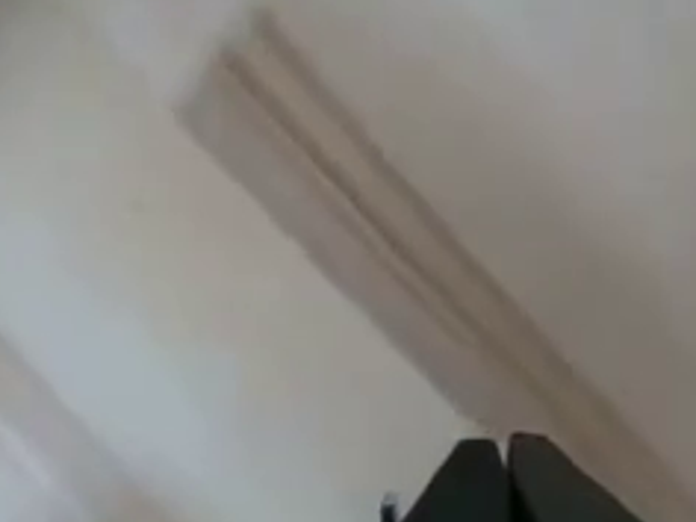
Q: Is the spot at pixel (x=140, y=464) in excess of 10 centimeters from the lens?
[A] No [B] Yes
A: [B] Yes
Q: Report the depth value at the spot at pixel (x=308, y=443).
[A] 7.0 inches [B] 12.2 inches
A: [A] 7.0 inches
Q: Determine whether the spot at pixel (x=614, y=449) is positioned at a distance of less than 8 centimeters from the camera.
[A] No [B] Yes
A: [A] No
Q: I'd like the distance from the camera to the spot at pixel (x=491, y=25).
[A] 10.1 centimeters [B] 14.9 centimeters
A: [B] 14.9 centimeters
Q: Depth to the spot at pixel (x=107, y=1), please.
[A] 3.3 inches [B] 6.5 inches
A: [B] 6.5 inches
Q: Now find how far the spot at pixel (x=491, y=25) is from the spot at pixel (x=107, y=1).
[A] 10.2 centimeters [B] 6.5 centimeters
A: [B] 6.5 centimeters
